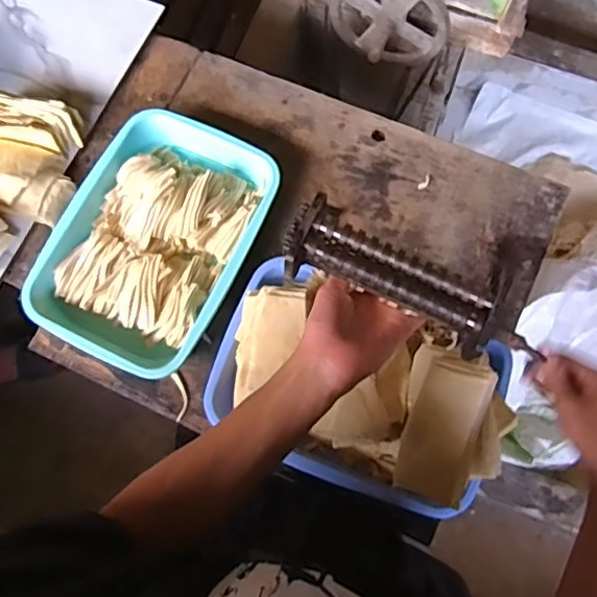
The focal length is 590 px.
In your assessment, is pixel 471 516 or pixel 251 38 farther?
pixel 471 516

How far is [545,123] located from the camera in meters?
1.625

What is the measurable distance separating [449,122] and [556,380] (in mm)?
1336

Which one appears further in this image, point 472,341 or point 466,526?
point 466,526

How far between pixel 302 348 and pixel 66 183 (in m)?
0.434

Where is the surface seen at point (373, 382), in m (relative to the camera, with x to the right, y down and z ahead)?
(0.077, 0.087, 0.614)

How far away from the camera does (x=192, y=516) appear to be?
452 mm

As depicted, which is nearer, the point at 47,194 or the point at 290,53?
the point at 47,194

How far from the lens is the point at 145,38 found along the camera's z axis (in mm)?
829

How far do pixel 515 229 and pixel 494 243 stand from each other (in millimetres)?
36

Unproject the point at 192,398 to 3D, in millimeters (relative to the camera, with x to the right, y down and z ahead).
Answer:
(-125, 117, 697)

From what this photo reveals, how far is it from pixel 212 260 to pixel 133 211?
11.6 centimetres

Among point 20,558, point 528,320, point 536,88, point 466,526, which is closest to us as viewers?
point 20,558

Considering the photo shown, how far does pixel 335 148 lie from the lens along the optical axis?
2.563 feet

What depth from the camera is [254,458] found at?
1.542 ft

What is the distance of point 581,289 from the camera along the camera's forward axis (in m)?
1.250

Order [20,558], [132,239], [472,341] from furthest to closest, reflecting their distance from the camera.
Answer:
1. [132,239]
2. [472,341]
3. [20,558]

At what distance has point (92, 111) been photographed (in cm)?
79.8

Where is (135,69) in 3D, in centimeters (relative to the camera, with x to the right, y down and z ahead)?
(-22.6, -31.8, 82.2)

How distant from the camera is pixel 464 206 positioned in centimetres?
75.1

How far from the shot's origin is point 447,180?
0.761 meters

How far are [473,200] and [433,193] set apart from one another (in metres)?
0.050

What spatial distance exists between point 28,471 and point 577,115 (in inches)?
70.67
